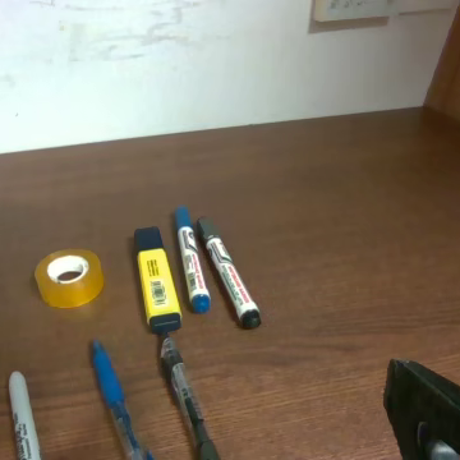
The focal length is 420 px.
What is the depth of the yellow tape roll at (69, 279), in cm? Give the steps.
Actual size ~ 5.2 cm
Edges: (37, 284), (101, 273)
Apparent size = sqrt((101 - 37)**2 + (284 - 273)**2) = 65 px
Depth = focal length * actual size / apparent size = 420 * 5.2 / 65 = 33.6 cm
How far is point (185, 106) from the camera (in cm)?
60.1
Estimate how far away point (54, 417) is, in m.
0.26
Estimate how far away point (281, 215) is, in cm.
43.2
